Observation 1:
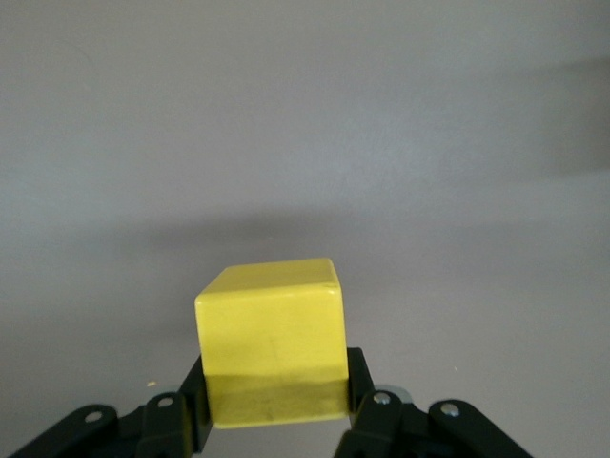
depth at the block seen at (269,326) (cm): 12.7
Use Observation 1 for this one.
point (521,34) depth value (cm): 32.5
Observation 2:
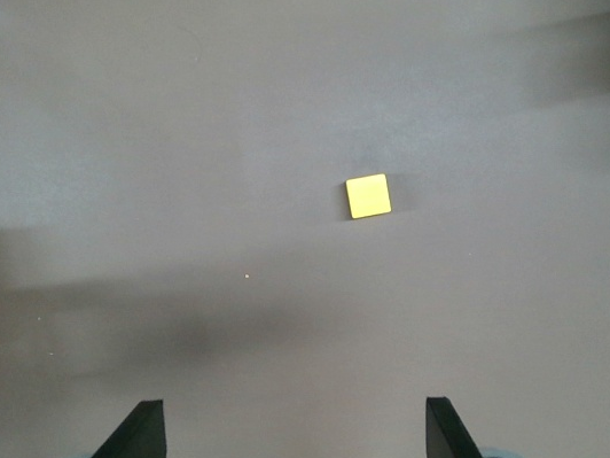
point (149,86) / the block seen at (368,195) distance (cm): 32.7
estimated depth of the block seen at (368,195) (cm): 56.9
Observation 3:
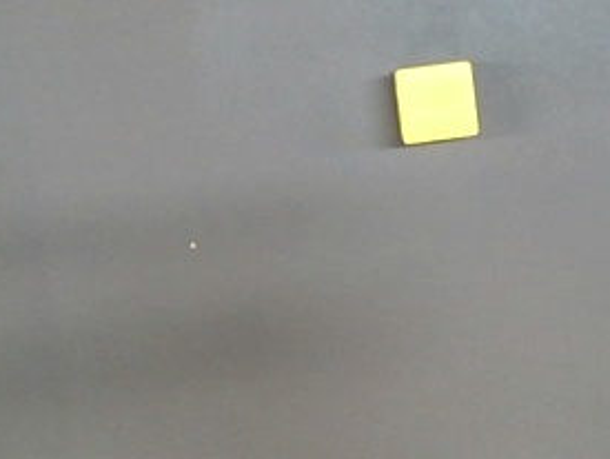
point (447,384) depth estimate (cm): 63.4
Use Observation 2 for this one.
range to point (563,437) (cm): 62.1
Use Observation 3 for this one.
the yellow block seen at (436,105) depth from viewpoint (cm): 56.3
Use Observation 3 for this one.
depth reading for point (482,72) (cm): 59.1
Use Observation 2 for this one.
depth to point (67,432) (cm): 67.3
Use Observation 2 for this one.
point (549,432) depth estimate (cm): 62.1
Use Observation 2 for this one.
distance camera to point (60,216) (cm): 63.6
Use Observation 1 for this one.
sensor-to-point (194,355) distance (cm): 37.0
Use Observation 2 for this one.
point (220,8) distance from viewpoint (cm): 59.1
